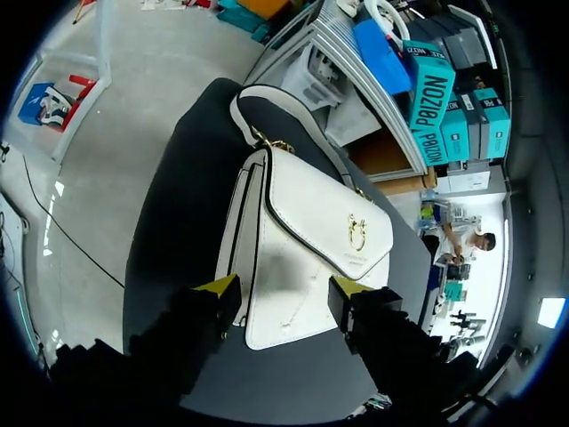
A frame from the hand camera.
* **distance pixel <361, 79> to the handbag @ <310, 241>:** 63cm
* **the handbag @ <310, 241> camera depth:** 12cm
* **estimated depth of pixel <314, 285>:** 12cm
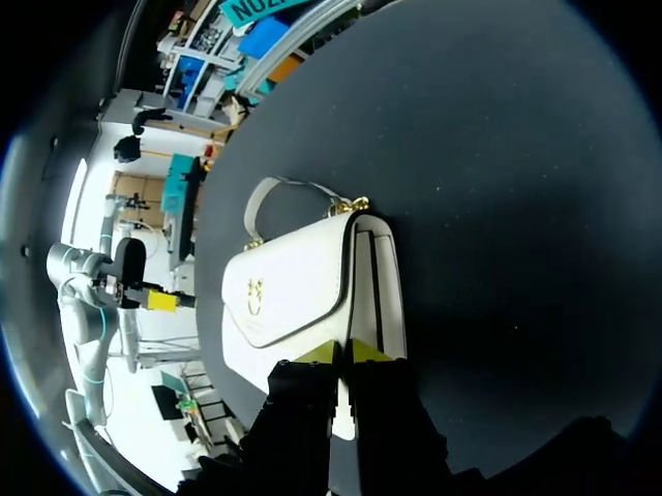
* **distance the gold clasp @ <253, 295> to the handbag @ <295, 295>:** 6cm
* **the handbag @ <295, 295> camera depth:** 13cm
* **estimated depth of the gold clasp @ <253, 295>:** 17cm
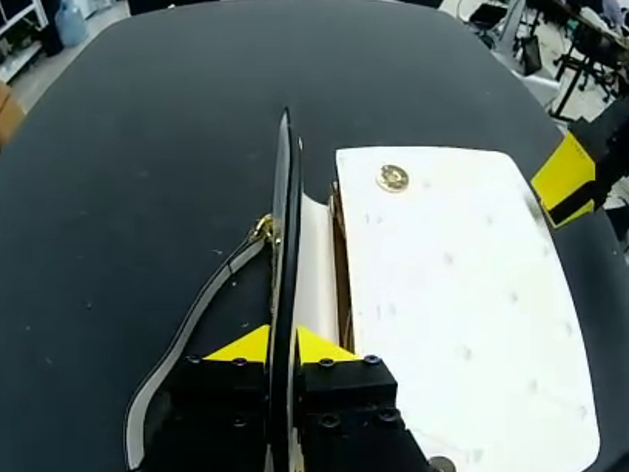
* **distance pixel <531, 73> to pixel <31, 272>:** 202cm
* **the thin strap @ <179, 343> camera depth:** 17cm
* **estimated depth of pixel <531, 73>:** 132cm
